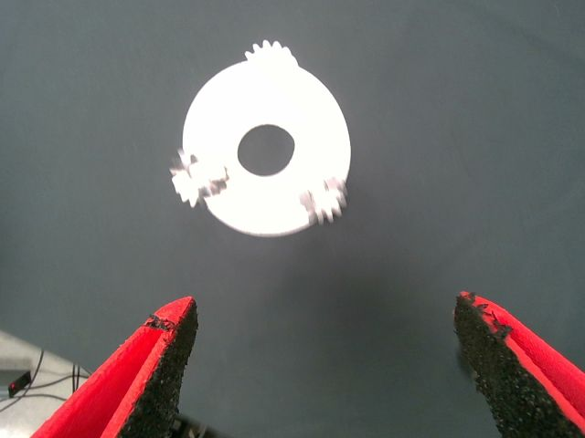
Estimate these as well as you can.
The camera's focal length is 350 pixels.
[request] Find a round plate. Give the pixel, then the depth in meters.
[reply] x=266, y=152, 0.306 m
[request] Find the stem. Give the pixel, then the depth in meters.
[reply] stem not visible
